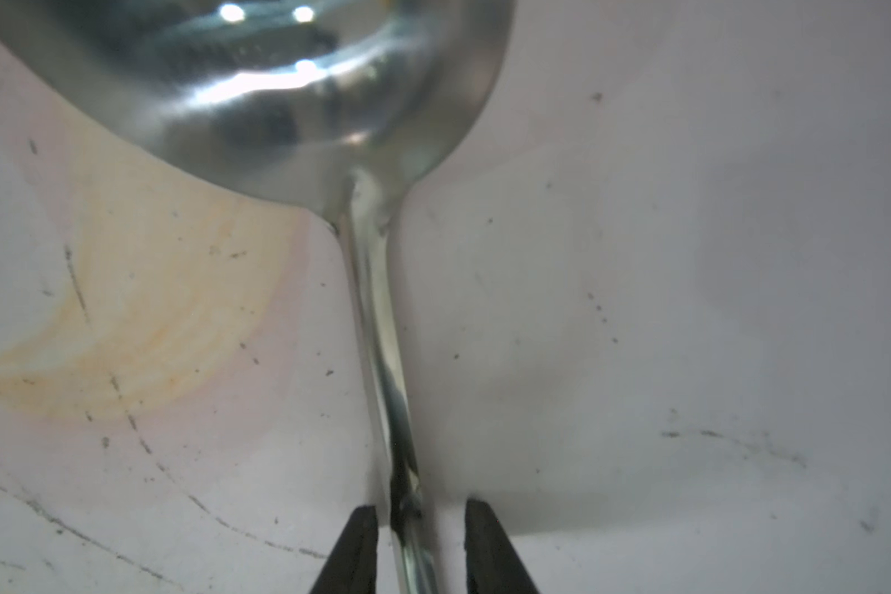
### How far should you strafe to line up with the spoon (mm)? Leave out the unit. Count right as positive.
-22

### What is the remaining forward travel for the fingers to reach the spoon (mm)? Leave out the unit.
21

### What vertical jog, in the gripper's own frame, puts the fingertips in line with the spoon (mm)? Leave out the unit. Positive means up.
90

